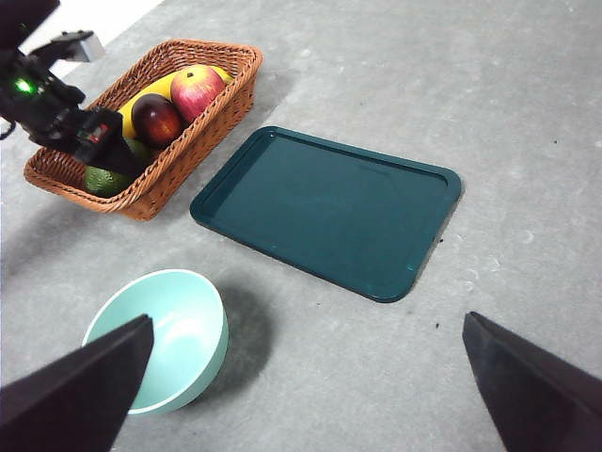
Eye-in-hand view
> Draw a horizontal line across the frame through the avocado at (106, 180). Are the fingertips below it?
Yes.
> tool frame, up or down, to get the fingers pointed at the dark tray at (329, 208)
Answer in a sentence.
To aim directly at the dark tray at (329, 208), the end effector must shift, in its own frame, down.
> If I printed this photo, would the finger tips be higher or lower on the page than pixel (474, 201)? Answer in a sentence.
In the photo, the finger tips appear lower than pixel (474, 201).
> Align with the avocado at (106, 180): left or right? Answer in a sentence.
The avocado at (106, 180) lies to the gripper's left.
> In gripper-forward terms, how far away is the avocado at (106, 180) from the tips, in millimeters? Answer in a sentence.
The gripper's remaining advance to be level with the avocado at (106, 180) is 364mm.
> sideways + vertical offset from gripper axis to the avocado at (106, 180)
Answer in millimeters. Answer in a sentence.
To center the avocado at (106, 180) on the tool axis, the gripper moves 228mm to the left and 55mm down.
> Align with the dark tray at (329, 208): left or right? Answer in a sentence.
Horizontally, the dark tray at (329, 208) is offset from the gripper to the right.
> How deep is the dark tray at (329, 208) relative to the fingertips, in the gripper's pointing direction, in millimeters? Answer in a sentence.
Along the tool axis, the dark tray at (329, 208) sits beyond the tool tip by 318mm.
